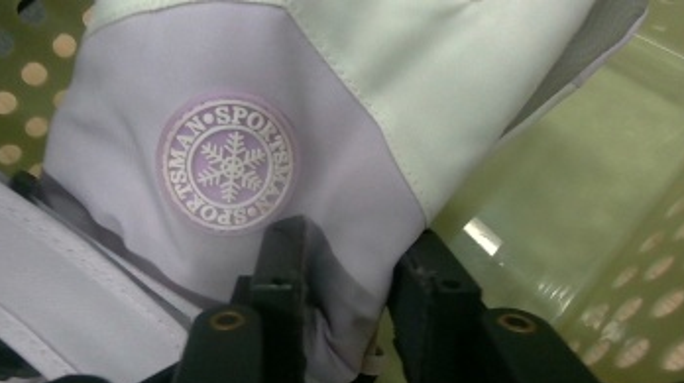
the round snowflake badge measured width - 29 mm
